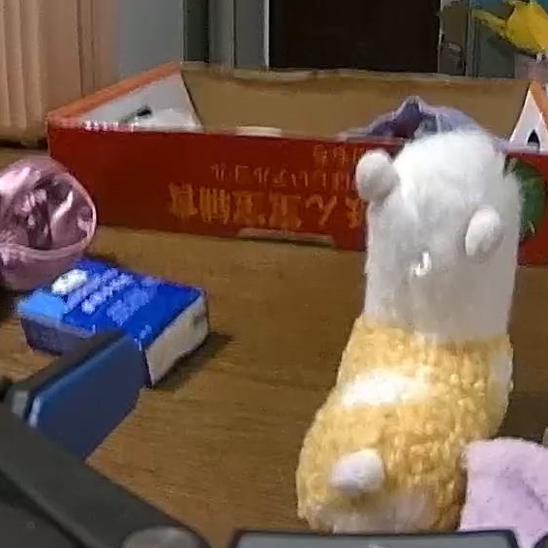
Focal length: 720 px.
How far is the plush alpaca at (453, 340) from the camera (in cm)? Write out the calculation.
Actual size ≈ 5.4 cm
Edges: (355, 321), (512, 353)
Apparent size = sqrt((512 - 355)^2 + (353 - 321)^2) = 160 px
Depth = focal length * actual size / apparent size = 720 * 5.4 / 160 = 24.3 cm
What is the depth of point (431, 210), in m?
0.214
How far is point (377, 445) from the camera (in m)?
0.184
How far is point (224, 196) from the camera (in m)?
0.433
